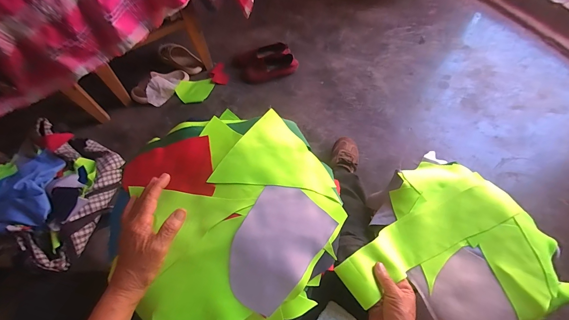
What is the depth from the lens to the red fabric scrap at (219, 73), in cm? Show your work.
Opposite edges: (219, 62), (219, 84)
Physical size across the line of sight ~ 9.3 cm
Size in pixels = 84 - 62 = 22 px
Focal length ~ 280 px
Depth = focal length * physical size / size in pixels = 280 * 9.3 / 22 = 118.4 cm
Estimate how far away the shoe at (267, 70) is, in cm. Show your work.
Opposite edges: (242, 78), (298, 60)
Physical size across the line of sight ~ 24.1 cm
Size in pixels = sqrt((298 - 242)**2 + (78 - 60)**2) = 59 px
Depth = focal length * physical size / size in pixels = 280 * 24.1 / 59 = 114.4 cm
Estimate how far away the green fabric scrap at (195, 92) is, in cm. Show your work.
Opposite edges: (174, 89), (214, 86)
Physical size across the line of sight ~ 16.8 cm
Size in pixels = sqrt((214 - 174)**2 + (89 - 86)**2) = 40 px
Depth = focal length * physical size / size in pixels = 280 * 16.8 / 40 = 117.6 cm
